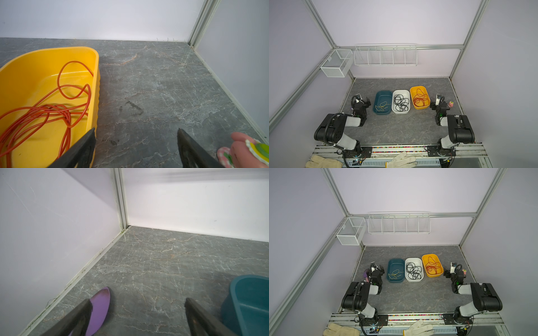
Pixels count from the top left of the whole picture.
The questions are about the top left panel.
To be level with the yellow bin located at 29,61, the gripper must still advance 13.5 cm.
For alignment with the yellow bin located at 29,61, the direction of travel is left.
